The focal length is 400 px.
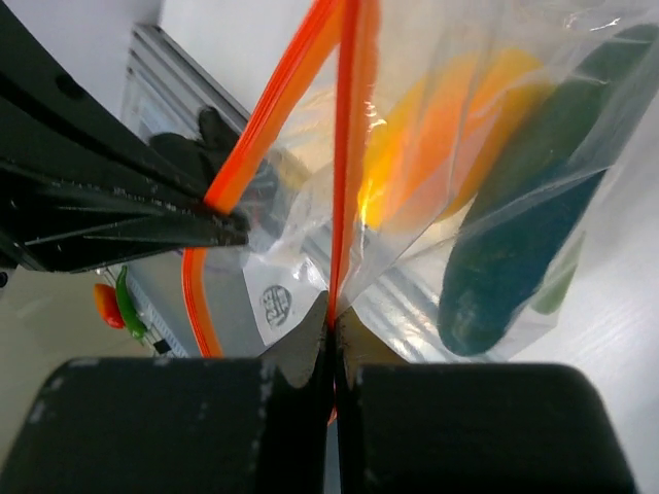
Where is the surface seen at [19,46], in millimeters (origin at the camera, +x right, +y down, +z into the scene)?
(-96, -62, 122)

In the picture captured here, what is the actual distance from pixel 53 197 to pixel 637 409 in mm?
413

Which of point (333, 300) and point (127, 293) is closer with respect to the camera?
point (333, 300)

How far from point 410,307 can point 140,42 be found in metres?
0.55

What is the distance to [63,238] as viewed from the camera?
0.16 meters

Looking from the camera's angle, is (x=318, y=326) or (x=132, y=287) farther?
(x=132, y=287)

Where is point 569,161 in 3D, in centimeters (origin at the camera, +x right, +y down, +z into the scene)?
(16.2, -6.0, 27.4)

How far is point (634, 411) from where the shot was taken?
1.052ft

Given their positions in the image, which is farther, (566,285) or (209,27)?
(209,27)

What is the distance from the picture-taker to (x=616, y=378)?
0.32 m

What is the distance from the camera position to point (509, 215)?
0.974 ft

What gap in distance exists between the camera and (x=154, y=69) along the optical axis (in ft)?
1.94

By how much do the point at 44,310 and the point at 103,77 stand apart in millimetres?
616

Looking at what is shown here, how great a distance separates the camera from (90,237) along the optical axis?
160 mm

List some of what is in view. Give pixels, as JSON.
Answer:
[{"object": "fruit", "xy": [443, 134]}]

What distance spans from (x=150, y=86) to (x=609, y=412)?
69.5 centimetres

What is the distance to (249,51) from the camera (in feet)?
1.53

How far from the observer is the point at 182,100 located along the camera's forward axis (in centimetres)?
56.1
